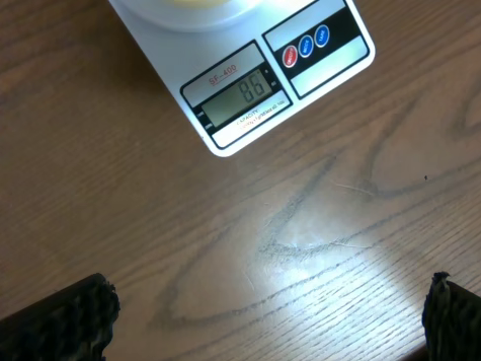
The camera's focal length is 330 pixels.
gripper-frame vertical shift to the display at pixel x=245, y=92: 2.4 cm up.
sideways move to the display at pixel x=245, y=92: 2.1 cm left.
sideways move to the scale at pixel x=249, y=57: 1.8 cm left.
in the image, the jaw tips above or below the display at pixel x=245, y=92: Below.
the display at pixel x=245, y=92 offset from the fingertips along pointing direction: 18.2 cm.
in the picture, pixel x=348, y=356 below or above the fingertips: Below.
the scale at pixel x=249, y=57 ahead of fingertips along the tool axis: 18.8 cm.
